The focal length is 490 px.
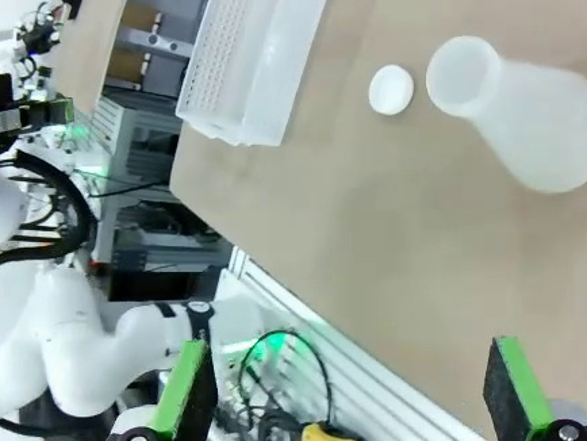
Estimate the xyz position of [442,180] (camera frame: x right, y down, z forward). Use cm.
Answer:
(14.5, -3.9, 46.1)

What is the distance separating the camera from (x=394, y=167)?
0.510 meters

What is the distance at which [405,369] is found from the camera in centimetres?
47.7

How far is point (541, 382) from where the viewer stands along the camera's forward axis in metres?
0.362

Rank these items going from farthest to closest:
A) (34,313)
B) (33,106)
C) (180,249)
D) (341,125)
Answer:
(180,249) > (34,313) > (341,125) > (33,106)

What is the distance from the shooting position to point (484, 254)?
0.419 metres

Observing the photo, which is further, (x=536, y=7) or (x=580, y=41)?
(x=536, y=7)

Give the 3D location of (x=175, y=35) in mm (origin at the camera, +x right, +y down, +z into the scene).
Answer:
(-837, -1272, 3177)

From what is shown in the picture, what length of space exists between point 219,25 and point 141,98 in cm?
148.8

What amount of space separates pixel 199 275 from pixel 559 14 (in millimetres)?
2185

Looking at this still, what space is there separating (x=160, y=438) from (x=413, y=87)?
46.1 cm

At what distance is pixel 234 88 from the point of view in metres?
0.772

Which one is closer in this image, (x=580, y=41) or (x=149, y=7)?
(x=580, y=41)

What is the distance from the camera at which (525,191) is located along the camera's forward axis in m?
0.391

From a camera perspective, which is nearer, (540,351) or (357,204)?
(540,351)

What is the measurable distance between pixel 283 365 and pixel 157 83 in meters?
2.954

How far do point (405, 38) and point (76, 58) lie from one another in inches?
70.13

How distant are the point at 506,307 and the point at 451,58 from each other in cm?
23.6

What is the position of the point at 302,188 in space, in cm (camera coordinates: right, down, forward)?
(1.1, -4.0, 62.3)

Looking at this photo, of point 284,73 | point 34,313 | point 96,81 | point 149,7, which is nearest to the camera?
point 284,73

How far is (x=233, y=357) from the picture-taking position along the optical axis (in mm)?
836

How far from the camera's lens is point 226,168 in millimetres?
769

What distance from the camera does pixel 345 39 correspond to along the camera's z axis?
582 millimetres
